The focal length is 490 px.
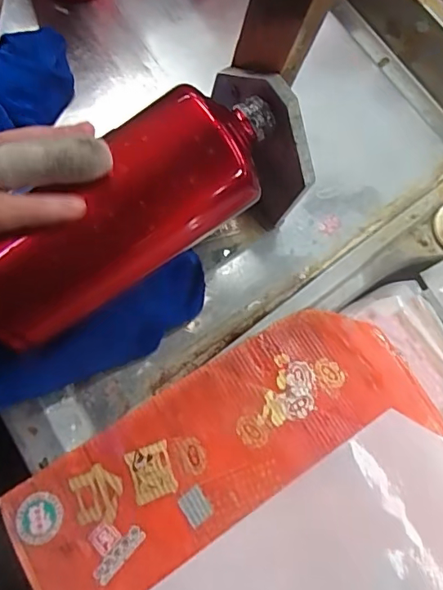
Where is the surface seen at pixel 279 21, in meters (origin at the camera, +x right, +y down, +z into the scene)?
(0.032, -0.149, 0.247)

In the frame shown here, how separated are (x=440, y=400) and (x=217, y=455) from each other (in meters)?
0.19

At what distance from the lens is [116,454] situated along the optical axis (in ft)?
1.11

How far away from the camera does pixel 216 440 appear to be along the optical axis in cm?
34.9

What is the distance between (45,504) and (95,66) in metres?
0.33

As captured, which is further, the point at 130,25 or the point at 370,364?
the point at 130,25

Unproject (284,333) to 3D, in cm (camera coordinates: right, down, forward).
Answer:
(4.7, 2.6, 37.2)

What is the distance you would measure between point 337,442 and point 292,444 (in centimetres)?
3.2

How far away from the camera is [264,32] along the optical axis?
0.26 metres

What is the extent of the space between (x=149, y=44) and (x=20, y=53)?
115 millimetres

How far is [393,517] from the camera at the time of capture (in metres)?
0.35

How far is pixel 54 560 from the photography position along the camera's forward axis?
0.32m

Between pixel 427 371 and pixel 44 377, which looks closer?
pixel 44 377

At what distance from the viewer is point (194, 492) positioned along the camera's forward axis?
0.34 m

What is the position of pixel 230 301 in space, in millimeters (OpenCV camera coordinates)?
(7, 2, 383)

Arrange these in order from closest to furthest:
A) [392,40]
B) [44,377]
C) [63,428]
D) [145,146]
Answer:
[145,146]
[44,377]
[63,428]
[392,40]

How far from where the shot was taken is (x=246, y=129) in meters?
0.29

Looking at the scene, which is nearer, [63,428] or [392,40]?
[63,428]

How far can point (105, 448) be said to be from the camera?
1.107ft

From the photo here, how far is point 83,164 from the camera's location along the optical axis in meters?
0.24

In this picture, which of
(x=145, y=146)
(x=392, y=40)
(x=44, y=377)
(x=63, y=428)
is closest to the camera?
(x=145, y=146)

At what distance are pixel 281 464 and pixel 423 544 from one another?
4.07 inches

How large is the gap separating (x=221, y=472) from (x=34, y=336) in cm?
15.3
